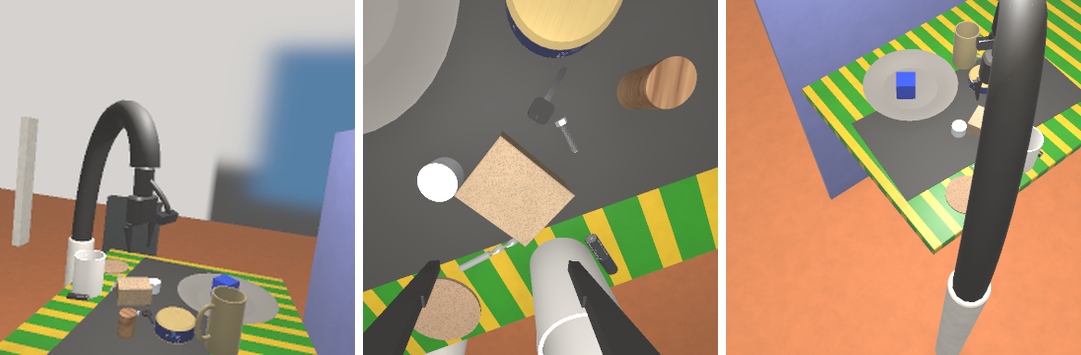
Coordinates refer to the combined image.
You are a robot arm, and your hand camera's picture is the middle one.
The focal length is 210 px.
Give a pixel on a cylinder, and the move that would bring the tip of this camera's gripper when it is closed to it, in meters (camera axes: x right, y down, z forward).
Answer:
(440, 178), offset (-0.074, -0.041, 0.082)

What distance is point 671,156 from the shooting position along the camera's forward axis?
0.234 m

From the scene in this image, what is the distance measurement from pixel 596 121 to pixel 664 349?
1.891 metres

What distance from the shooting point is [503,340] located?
1367 millimetres

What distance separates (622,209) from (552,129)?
4.64 inches

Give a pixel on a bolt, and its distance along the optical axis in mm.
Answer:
(566, 133), 207 mm

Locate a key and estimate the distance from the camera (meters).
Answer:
[543, 104], 0.199 meters

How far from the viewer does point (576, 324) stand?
0.744 feet

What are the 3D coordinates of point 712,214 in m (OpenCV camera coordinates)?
(0.181, 0.040, 0.262)

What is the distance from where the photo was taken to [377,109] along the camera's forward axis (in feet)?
0.547

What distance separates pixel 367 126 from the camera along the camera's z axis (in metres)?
0.166

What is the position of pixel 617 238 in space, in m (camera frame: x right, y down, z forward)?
(0.085, 0.070, 0.259)

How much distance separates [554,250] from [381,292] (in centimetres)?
22.8

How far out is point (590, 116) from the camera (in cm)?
21.2

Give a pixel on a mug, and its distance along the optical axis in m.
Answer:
(562, 299), 0.174 m

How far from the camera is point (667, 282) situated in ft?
4.431

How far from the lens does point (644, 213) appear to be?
253mm

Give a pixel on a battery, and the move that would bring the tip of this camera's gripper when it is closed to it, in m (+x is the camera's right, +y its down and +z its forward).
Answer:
(601,253), offset (0.081, 0.041, 0.143)

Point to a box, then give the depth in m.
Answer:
(514,190), 0.180 m

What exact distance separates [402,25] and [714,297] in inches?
73.45
